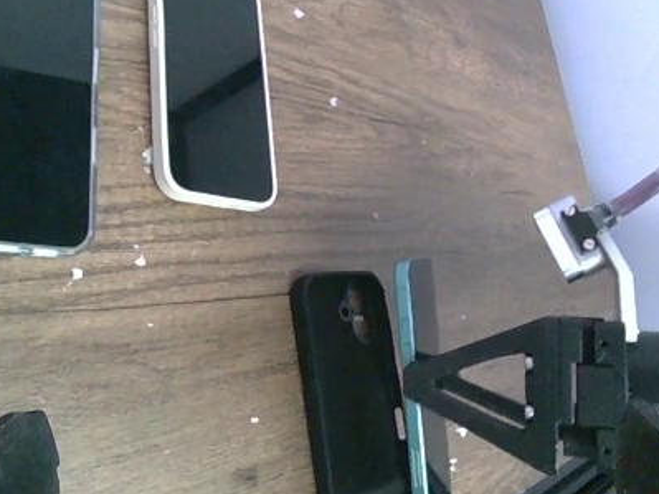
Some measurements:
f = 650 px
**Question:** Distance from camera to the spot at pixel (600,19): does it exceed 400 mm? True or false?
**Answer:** true

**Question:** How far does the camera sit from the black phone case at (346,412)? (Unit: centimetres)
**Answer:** 38.3 cm

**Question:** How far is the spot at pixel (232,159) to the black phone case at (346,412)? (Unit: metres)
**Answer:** 0.160 m

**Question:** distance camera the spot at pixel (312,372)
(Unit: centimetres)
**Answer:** 37.2 cm

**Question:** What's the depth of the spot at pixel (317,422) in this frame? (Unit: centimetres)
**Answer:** 36.8 cm

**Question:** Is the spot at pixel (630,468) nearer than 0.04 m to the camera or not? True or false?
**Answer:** false

